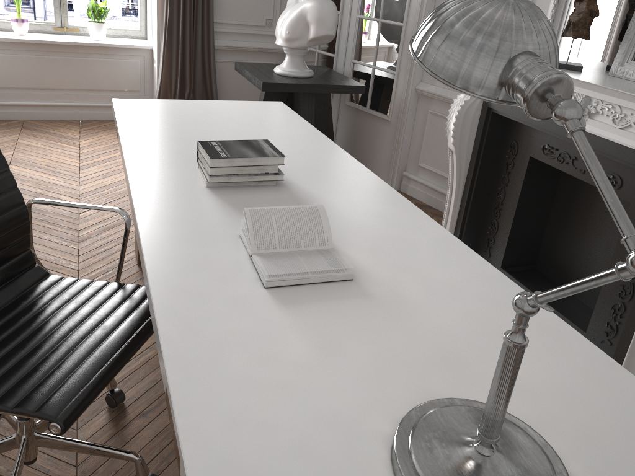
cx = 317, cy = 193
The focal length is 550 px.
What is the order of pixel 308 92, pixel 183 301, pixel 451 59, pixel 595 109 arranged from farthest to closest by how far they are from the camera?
pixel 308 92
pixel 595 109
pixel 183 301
pixel 451 59

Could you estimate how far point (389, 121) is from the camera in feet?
13.3

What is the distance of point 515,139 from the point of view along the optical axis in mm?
2898

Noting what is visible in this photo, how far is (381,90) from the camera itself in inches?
160

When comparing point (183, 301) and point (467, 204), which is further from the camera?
point (467, 204)

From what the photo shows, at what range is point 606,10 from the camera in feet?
8.68

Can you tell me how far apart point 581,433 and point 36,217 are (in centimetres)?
297

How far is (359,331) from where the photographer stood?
1.16 meters

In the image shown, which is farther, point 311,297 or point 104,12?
point 104,12

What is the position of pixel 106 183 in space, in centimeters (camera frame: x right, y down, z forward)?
(-141, -7, 365)

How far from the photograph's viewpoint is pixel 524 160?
9.33 ft

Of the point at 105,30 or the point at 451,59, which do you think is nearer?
the point at 451,59

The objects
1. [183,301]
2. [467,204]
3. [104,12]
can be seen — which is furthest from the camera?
[104,12]

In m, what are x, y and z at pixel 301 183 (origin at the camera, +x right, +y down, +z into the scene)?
(-0.06, -0.04, 1.93)

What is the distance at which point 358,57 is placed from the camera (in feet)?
13.9

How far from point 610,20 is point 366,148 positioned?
6.60 ft

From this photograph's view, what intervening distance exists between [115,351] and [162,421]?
65 centimetres

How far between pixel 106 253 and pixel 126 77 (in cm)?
260

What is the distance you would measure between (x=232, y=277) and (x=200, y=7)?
146 inches

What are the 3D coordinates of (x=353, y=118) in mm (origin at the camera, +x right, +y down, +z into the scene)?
(289, -596, 4364)

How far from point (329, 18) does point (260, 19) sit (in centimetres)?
144

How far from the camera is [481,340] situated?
1175 mm

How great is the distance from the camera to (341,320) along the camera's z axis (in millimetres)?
1189
